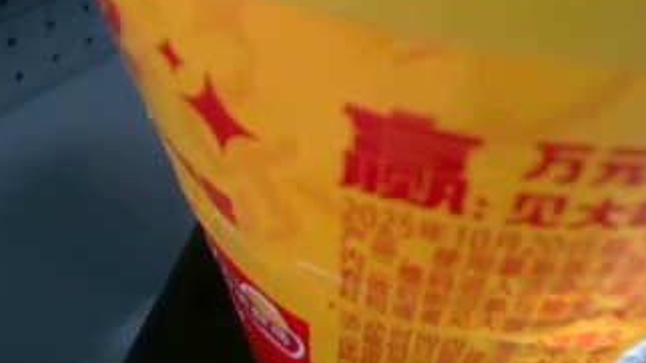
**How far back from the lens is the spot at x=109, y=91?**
0.395 meters

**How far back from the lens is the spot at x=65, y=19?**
0.372 meters

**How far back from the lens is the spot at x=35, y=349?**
0.280 meters

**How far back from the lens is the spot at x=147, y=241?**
0.328 meters

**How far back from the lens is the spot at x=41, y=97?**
0.381 meters

